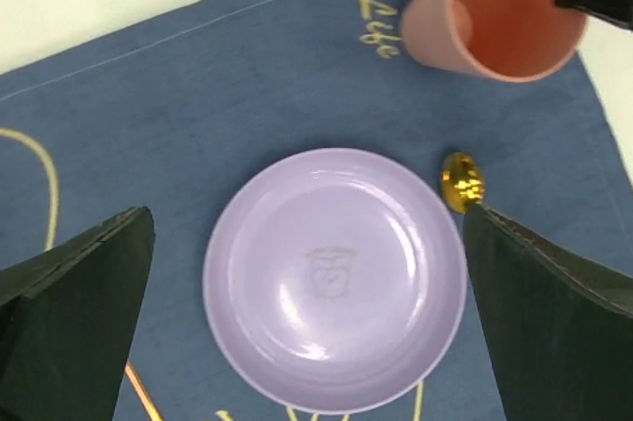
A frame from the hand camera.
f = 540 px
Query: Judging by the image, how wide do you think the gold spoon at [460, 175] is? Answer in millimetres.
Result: 34
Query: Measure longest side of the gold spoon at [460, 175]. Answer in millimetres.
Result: 48
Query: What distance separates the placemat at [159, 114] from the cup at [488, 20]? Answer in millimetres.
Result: 259
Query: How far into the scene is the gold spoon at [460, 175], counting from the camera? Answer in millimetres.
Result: 431
